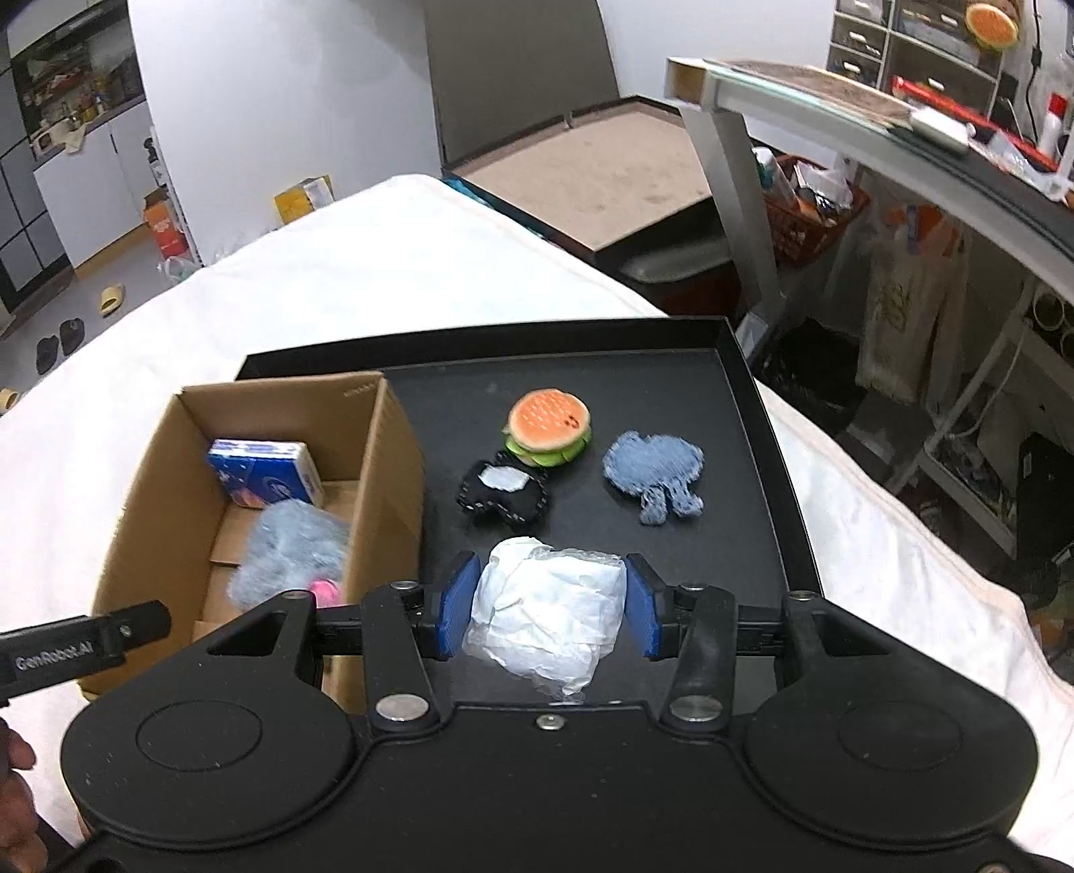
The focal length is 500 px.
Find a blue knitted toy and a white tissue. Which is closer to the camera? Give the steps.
Blue knitted toy: pixel (650, 468), depth ~ 30.8 cm
White tissue: pixel (546, 614), depth ~ 11.8 cm
Compare the depths: 11.8 < 30.8
Closer: white tissue
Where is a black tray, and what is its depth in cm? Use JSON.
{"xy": [676, 377], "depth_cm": 37.7}
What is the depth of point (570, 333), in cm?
37.7
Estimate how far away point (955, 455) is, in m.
0.53
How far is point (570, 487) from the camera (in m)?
0.32
